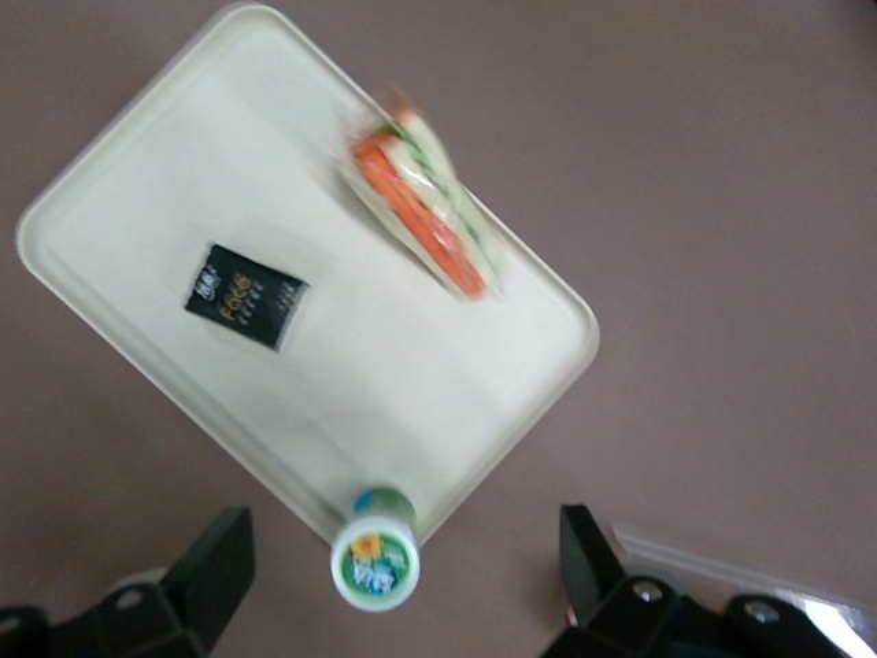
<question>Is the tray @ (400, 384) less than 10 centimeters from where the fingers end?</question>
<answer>No.</answer>
